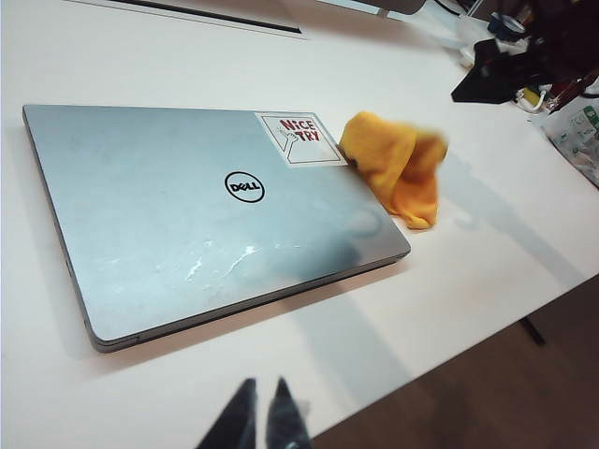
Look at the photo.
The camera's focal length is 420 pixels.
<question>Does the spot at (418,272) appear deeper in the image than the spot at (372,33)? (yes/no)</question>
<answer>No</answer>
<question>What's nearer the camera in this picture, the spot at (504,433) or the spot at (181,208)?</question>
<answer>spot at (181,208)</answer>
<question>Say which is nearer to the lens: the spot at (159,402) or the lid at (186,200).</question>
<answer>spot at (159,402)</answer>
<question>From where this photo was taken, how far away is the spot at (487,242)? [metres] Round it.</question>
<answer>0.58</answer>
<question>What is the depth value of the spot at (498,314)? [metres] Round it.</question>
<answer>0.49</answer>
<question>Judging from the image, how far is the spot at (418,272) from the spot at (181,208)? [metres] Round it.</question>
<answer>0.27</answer>
